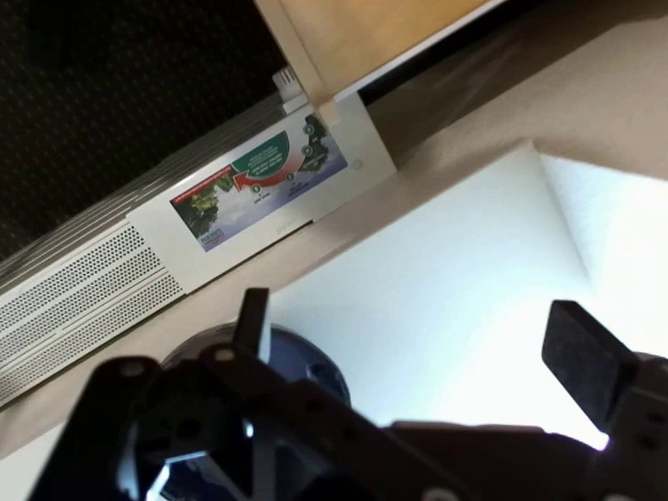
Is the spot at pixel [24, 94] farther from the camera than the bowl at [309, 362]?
Yes.
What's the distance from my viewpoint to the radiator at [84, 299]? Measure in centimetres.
61.2cm.
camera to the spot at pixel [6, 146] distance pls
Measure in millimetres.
1108mm.
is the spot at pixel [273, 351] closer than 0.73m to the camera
Yes.
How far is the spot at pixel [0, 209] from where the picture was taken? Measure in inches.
45.1in.
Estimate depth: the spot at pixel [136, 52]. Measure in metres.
1.102m.
